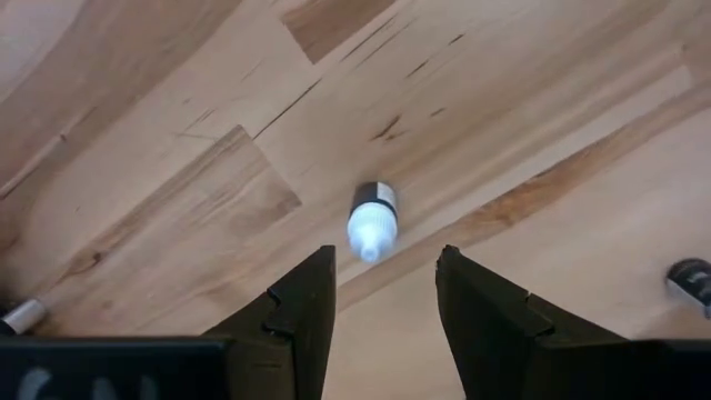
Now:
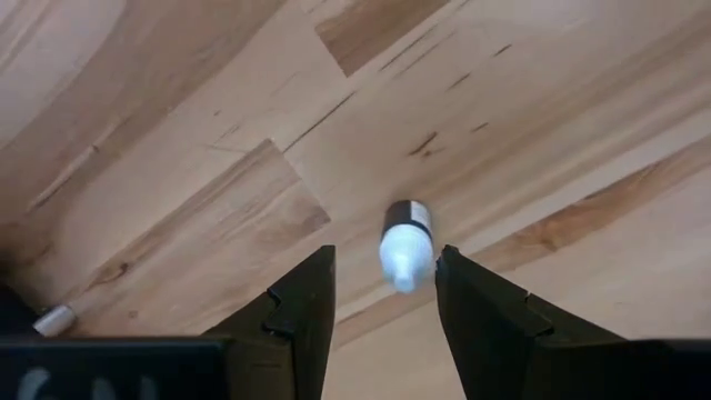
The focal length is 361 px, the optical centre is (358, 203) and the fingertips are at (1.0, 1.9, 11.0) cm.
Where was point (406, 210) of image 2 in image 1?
[372, 190]
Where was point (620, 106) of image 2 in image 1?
[563, 90]
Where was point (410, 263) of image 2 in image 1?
[375, 237]
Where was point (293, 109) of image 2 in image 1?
[262, 96]
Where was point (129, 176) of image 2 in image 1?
[99, 164]
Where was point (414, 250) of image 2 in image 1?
[379, 225]
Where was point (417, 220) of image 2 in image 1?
[382, 198]
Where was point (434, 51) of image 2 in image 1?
[394, 40]
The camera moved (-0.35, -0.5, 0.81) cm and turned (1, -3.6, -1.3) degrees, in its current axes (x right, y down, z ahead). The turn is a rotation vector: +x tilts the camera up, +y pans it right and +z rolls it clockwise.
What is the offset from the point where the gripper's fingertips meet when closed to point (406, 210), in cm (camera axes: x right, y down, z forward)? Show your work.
Same point in image 1: (372, 190)
Lens distortion: small
With the camera's turn undone = (372, 190) rotated by (-1, 3.6, 1.3) degrees = (395, 197)
Parallax in y = 197 - 210 = -13 px
Pixels from centre = 197 - 203 = -6 px
Depth = (focal length · move down - pixels from centre · move ahead) / parallax = (361 · (-0.5) - (-6) · 0.81) / (-13) = (-180.5 - (-4.86)) / (-13) = -175.64 / (-13) = 13.5 cm
Right of the camera = (x - centre x) · depth / focal length = (406 - 358) · 13.5 / 361 = 1.8 cm
Down from the camera = (y - centre y) · depth / focal length = (210 - 203) · 13.5 / 361 = 0.3 cm
Offset = (right, down, depth) - fingertips = (1.8, 0.3, 13.5) - (1.0, 1.9, 11.0) = (0.8, -1.6, 2.5) cm
Between the fingers? no
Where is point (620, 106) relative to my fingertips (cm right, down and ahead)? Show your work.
Same point in image 1: (563, 90)
Lens distortion: small
With the camera's turn undone = (563, 90) rotated by (-1, 3.6, 1.3) degrees = (596, 98)
Parallax in x = 596 - 620 = -24 px
Pixels from centre = 596 - 358 = 238 px
Depth = (focal length · move right - pixels from centre · move ahead) / parallax = (361 · (-0.35) - 238 · 0.81) / (-24) = (-126.35 - 192.78) / (-24) = -319.13 / (-24) = 13.3 cm
Right of the camera ≈ 9.8 cm
Down from the camera ≈ -3.7 cm
Offset = (right, down, depth) - fingertips = (9.8, -3.7, 13.3) - (1.0, 1.9, 11.0) = (8.8, -5.6, 2.3) cm
Between the fingers? no
